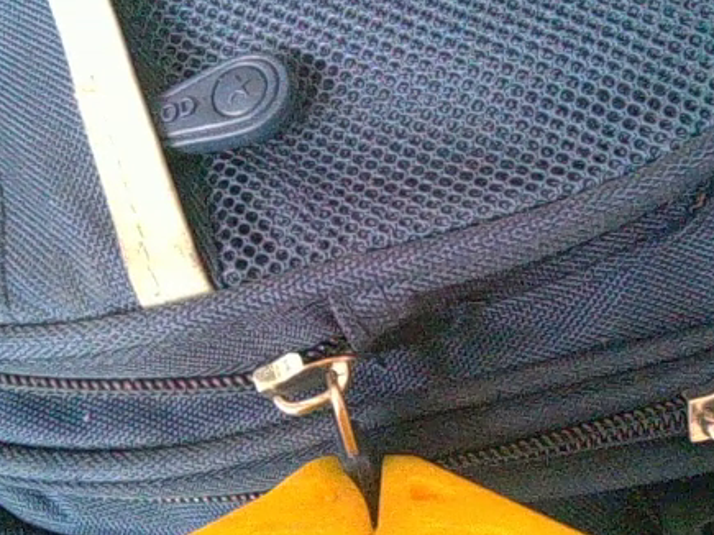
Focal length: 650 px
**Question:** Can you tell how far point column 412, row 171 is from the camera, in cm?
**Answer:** Looks like 9cm.

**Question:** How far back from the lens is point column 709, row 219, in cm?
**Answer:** It's 10cm away.

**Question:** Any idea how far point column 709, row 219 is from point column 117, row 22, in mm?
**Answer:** 94mm or so.

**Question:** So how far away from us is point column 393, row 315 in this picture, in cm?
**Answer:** Somewhere near 9cm.

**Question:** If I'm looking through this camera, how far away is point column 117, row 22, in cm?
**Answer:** It's roughly 9cm from the lens.

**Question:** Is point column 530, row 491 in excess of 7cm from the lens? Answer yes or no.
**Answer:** Yes

